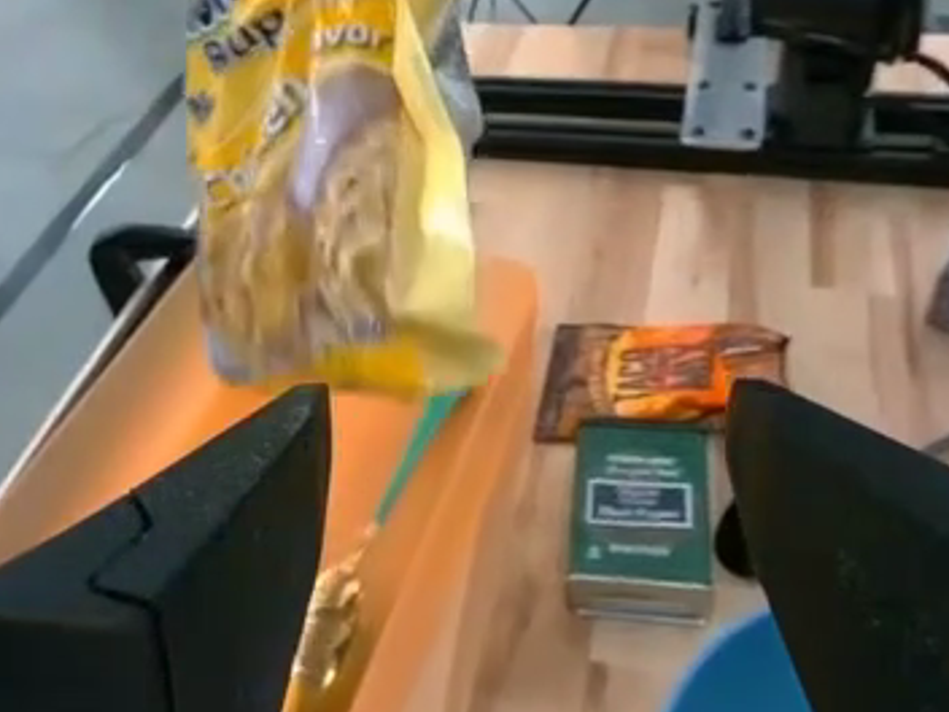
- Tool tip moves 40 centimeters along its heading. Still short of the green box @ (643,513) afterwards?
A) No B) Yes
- A
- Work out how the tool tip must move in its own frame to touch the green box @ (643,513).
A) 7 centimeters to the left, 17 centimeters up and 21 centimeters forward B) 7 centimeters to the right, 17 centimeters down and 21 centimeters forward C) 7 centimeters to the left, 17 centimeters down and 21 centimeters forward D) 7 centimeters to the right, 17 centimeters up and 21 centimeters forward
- B
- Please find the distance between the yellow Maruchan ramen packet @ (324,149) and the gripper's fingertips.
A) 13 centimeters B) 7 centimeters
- B
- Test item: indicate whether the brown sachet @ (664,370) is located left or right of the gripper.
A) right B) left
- A
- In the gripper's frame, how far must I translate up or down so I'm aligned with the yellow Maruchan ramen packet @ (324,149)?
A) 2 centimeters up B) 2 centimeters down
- A
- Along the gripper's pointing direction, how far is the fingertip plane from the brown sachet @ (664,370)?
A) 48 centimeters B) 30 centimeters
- B
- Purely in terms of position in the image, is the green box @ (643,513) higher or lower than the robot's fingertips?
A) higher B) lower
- B
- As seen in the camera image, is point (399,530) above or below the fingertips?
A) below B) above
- A
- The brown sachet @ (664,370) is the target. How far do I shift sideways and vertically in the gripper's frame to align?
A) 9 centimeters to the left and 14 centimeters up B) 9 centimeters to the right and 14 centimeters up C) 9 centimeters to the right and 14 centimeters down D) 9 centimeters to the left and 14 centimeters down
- C
